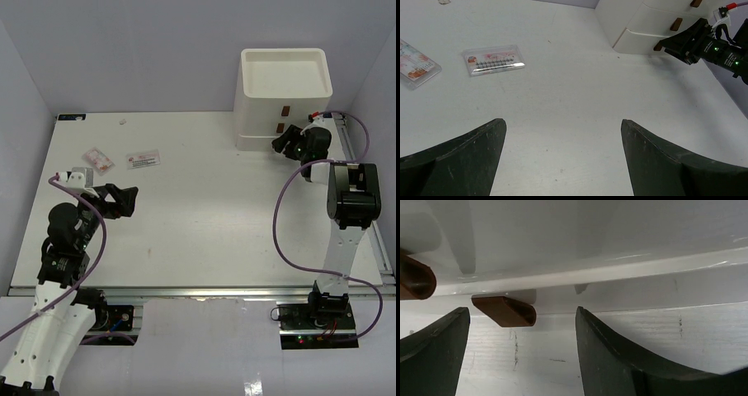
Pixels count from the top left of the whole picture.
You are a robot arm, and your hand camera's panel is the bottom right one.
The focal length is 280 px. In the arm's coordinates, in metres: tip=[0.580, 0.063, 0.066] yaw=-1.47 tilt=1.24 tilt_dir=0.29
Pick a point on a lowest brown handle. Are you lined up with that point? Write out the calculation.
Lowest brown handle: at (505, 311)
Spot straight below the gripper: (521, 315)
Error right in the picture ≈ -0.005 m
Error up in the picture ≈ 0.001 m
Picture right, in the arm's axes = (cos(yaw), sin(yaw)) = (cos(-1.47), sin(-1.47)) = (0.101, -0.995)
Picture up, in the arm's axes = (-sin(yaw), cos(yaw)) = (0.995, 0.101)
Move = error right × picture right + error up × picture up = -0.005 × (0.101, -0.995) + 0.001 × (0.995, 0.101) = (0.000, 0.005) m
New position = tip + move = (0.580, 0.063) + (0.000, 0.005) = (0.580, 0.068) m
Distance to move = √(0.000² + 0.005²) = 0.005 m
Lined up (within 0.02 m)? 0.005 < 0.02, so yes
